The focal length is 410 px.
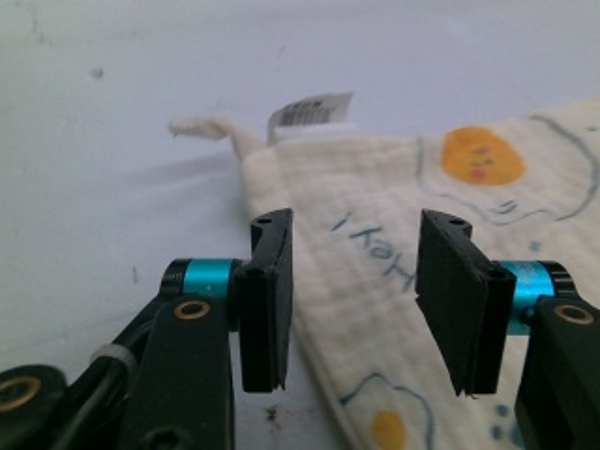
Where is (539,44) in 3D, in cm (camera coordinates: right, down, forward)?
(14.6, -11.0, 24.0)

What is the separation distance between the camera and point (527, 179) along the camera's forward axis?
170mm

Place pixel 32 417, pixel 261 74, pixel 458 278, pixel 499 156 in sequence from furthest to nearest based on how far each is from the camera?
pixel 261 74 > pixel 499 156 > pixel 458 278 > pixel 32 417

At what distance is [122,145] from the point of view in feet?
0.53

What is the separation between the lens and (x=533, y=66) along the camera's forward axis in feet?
0.74

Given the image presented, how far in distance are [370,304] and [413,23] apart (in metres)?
0.19

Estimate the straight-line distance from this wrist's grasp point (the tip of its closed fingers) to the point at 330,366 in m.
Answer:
0.03

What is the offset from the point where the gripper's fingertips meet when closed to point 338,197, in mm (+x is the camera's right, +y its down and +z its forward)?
(0, -18, 42)

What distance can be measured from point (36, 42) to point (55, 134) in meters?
0.07

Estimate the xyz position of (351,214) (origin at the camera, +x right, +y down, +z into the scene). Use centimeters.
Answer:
(1.9, -0.4, 15.1)

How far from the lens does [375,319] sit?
0.13 m

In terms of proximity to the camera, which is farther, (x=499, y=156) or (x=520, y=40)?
(x=520, y=40)

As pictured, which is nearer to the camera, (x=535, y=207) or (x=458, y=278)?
(x=458, y=278)

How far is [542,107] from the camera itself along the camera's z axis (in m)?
0.20

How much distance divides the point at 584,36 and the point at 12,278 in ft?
1.08

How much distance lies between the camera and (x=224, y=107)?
7.09 inches

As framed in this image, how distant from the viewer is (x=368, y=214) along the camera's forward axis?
15.2 centimetres

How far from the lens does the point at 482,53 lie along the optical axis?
22.8cm

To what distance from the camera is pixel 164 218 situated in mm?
143

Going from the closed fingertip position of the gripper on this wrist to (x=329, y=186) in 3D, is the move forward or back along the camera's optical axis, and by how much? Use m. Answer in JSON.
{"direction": "forward", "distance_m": 0.045}

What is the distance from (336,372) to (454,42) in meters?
0.20

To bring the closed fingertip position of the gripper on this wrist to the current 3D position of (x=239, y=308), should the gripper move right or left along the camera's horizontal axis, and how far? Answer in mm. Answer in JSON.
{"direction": "left", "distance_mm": 25}

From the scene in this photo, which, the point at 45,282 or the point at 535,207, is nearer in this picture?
the point at 45,282

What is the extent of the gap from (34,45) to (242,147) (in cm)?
11.7

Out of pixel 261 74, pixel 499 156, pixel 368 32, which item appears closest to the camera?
pixel 499 156

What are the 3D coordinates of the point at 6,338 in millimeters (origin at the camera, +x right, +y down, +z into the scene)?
(-81, 31, 115)

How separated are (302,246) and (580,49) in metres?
0.23
